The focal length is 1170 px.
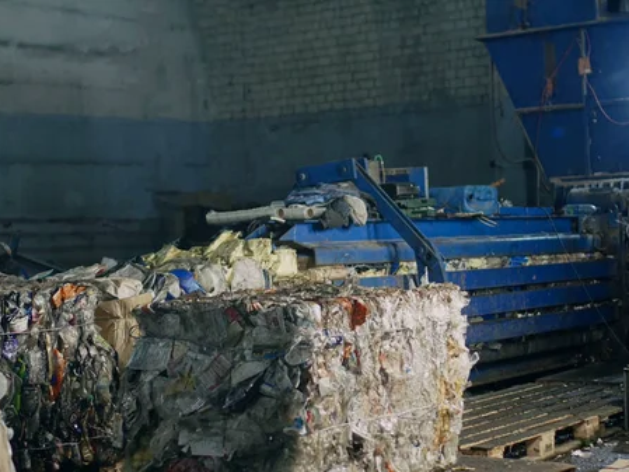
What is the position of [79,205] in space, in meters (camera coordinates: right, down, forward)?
(-3.55, -0.47, 17.76)

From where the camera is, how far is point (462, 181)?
17.1 meters

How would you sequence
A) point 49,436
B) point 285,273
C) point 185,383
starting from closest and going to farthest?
point 185,383
point 49,436
point 285,273

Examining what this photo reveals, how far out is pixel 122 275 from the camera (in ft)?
24.6

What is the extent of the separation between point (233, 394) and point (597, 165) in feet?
26.6

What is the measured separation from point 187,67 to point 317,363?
15266mm

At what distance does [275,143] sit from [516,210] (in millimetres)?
8832

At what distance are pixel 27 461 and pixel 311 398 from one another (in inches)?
87.8

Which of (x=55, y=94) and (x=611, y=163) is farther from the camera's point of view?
(x=55, y=94)

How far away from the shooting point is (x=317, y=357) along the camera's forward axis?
4899 millimetres

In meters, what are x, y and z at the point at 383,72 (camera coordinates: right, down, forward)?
(1.05, -2.51, 17.94)

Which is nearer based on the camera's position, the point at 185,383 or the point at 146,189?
the point at 185,383

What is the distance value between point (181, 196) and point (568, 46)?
8437mm

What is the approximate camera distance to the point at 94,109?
1804cm

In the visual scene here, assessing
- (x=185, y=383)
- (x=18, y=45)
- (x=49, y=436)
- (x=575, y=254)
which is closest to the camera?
(x=185, y=383)

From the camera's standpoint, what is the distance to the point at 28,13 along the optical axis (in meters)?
17.2

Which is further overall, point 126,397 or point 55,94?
point 55,94

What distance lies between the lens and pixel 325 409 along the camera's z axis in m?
4.94

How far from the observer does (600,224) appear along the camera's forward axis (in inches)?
449

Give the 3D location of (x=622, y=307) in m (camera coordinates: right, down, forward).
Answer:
(3.00, 0.69, 11.38)

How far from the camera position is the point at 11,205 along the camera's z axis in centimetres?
1690

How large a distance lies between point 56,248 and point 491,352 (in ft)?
30.6

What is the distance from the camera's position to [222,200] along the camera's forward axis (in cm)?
1853
